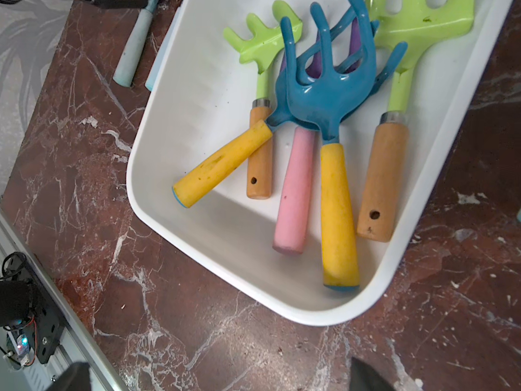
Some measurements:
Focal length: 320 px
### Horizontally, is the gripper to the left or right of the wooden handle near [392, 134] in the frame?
Left

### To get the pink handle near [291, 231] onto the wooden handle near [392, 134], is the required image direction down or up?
Up

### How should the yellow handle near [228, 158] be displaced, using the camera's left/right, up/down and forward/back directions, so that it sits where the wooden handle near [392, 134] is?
Right: 11.6 centimetres, up: 1.1 centimetres, back: 5.2 centimetres

